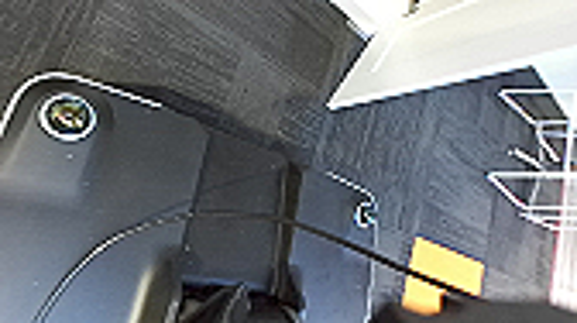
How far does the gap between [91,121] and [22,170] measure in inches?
3.43

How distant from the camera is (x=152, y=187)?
16.42 inches

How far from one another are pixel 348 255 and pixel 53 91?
0.55 metres

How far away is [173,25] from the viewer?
2.287 ft

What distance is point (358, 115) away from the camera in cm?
105.6

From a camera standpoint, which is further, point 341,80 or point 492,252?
point 492,252

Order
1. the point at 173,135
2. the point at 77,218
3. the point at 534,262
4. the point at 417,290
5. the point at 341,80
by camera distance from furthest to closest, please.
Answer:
1. the point at 534,262
2. the point at 417,290
3. the point at 341,80
4. the point at 173,135
5. the point at 77,218

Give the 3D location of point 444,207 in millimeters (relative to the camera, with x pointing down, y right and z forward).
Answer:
(171, 725, 1387)

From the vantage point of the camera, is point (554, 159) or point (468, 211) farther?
point (554, 159)

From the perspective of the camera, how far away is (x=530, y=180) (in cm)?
198.1

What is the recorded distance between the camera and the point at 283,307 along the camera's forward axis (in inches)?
19.07

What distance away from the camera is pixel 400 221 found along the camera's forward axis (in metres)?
1.19

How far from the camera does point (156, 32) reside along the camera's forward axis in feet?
2.22

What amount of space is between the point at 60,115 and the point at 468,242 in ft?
5.63

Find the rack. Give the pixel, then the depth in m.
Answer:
(537,163), 2.016 m

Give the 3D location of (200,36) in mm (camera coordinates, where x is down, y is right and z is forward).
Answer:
(-321, -200, 735)

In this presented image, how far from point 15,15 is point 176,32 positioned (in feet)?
0.93

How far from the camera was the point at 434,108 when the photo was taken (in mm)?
1333
